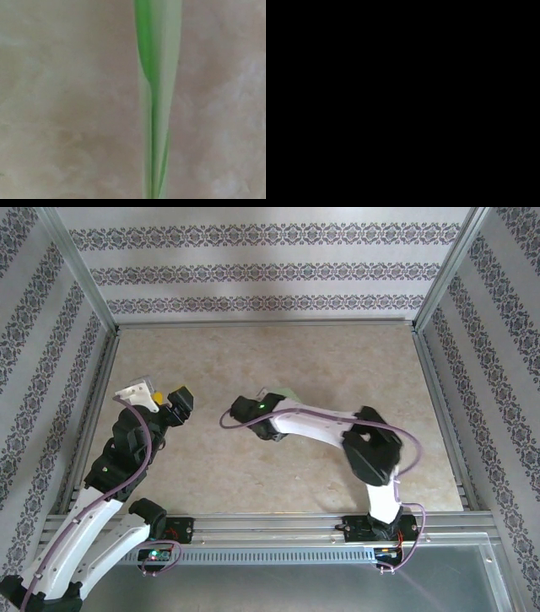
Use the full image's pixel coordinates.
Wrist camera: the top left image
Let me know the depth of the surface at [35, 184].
Roughly 0.185 m.
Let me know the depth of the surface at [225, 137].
Roughly 0.300 m.
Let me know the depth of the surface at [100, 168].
Roughly 0.213 m.
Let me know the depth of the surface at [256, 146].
Roughly 0.342 m.
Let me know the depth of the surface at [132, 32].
Roughly 0.214 m.
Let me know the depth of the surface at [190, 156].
Roughly 0.271 m.
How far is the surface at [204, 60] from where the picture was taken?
It's roughly 0.265 m from the lens.
